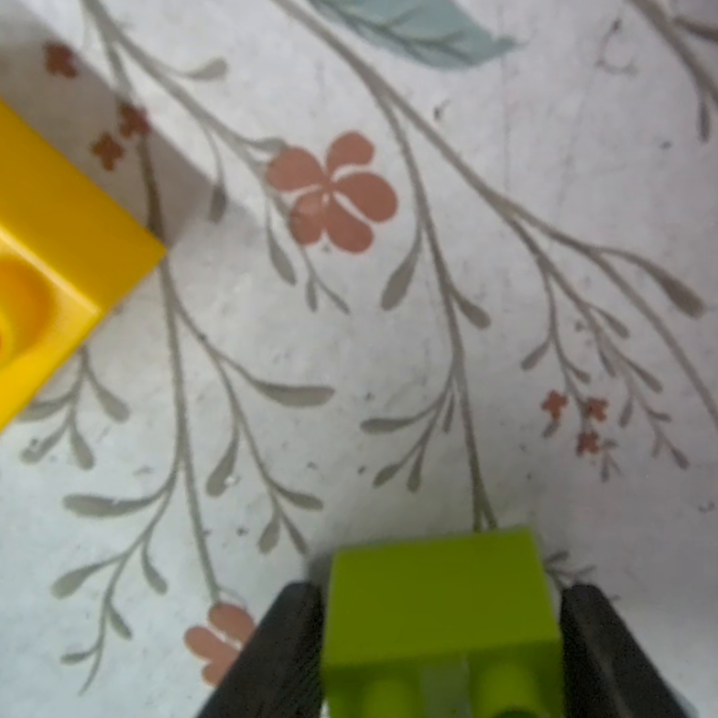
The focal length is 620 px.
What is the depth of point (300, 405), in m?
0.09
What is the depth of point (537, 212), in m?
0.08
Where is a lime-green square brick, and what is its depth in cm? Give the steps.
Location: (442, 640)
Endpoints: (326, 700), (561, 678)
Apparent span = √((561 - 326)² + (700 - 678)²) = 236 px
Physical span ≈ 3.1 cm
Distance = focal length · physical span / apparent span = 620 · 3.1 / 236 = 8.1 cm
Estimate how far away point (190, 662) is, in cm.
10.3
